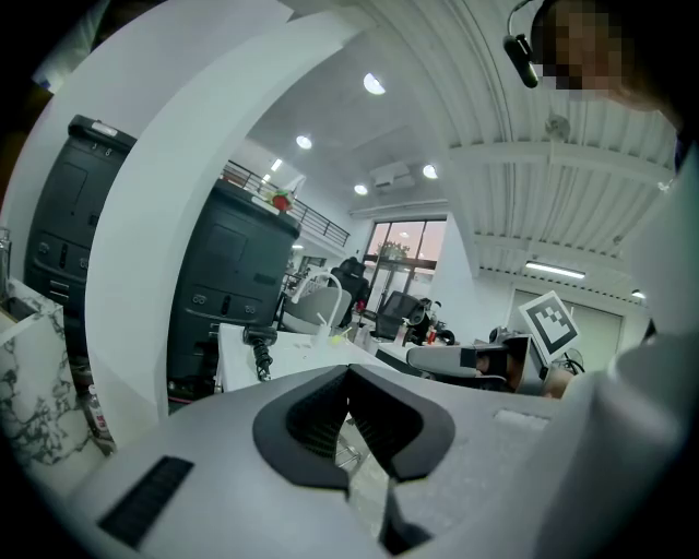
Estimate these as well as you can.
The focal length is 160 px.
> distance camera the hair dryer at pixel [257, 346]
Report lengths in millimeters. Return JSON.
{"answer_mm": 500}
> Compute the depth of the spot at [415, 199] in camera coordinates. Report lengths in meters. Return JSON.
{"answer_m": 5.553}
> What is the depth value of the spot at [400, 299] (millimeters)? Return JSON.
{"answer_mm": 1924}
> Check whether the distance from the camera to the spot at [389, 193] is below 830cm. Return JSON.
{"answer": true}
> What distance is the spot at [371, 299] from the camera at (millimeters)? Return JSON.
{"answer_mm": 6523}
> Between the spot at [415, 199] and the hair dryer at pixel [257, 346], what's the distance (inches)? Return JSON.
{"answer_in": 261.4}
